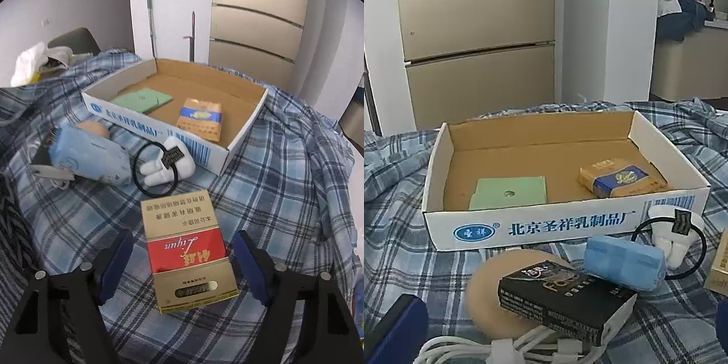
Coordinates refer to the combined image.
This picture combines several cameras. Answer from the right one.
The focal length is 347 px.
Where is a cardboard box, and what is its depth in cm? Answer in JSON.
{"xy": [568, 223], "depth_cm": 27.1}
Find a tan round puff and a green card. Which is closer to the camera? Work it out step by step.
Tan round puff: pixel (489, 295), depth ≈ 21.3 cm
Green card: pixel (509, 192), depth ≈ 32.6 cm
Depths: 21.3 < 32.6
Answer: tan round puff
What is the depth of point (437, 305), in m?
0.224
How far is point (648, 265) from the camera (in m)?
0.174
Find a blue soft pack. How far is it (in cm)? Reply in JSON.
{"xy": [625, 262], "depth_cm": 17.8}
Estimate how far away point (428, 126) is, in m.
1.119
